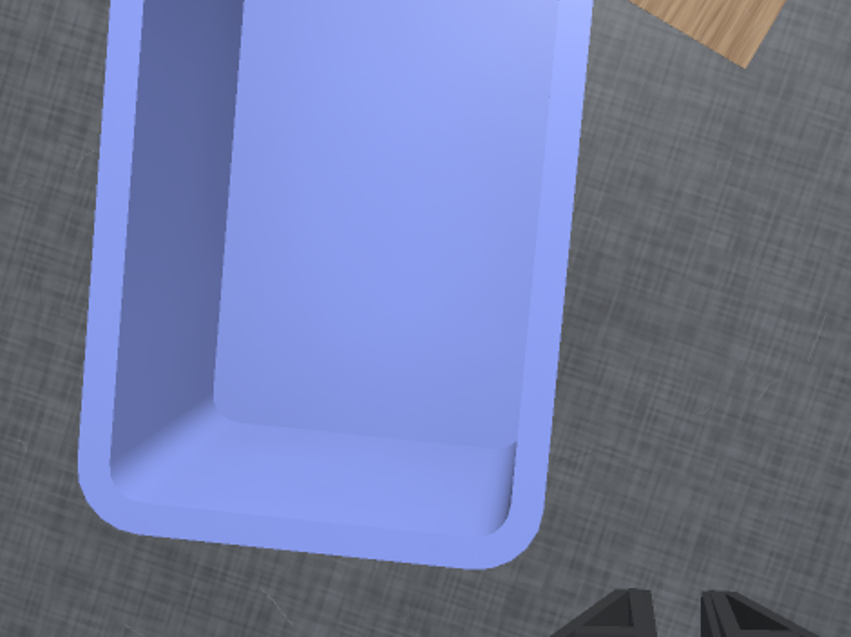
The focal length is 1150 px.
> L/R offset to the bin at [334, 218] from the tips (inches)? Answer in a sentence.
Seen from the wrist camera, the bin at [334, 218] is offset from the fingertips by 3.4 inches to the left.
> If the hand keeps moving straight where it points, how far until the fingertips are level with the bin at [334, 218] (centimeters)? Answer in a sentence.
Projected onto the approach axis, the distance from the fingertips to the bin at [334, 218] comes to 18.7 centimeters.
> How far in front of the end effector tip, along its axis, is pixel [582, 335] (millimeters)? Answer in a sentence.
Counting only the direction the gripper points, pixel [582, 335] is ahead of the jaw tips by 189 millimeters.
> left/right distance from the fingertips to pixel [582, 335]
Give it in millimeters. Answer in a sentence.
The off-center distance of pixel [582, 335] from the gripper centerline is 12 millimeters to the left.
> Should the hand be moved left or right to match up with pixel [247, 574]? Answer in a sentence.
The side of the gripper that pixel [247, 574] is on is the left.
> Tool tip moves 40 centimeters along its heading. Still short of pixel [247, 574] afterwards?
No
